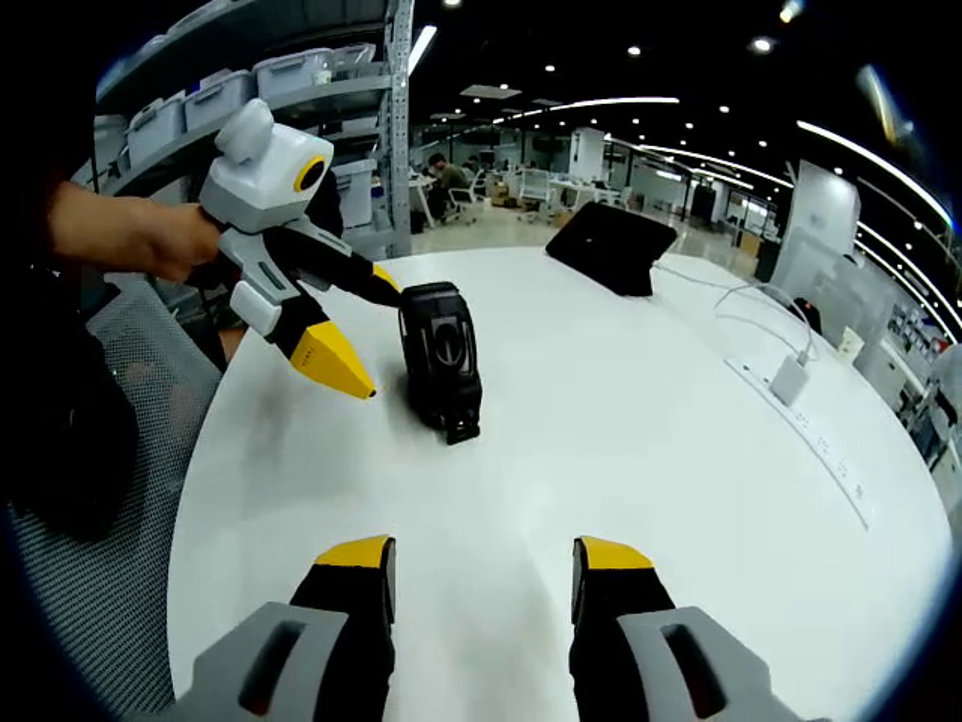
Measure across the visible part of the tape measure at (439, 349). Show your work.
Physical span ≈ 11.2 cm
Endpoints: (430, 282), (452, 443)
Apparent span = √((452 - 430)² + (443 - 282)²) = 162 px
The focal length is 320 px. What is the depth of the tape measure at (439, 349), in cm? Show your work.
Distance = focal length · physical span / apparent span = 320 · 11.2 / 162 = 22.1 cm
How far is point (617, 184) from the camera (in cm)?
462.4
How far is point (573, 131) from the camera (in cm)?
441.5
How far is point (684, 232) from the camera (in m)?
3.73
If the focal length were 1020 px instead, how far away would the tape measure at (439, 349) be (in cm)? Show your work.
Distance = focal length · physical span / apparent span = 1020 · 11.2 / 162 = 70.5 cm
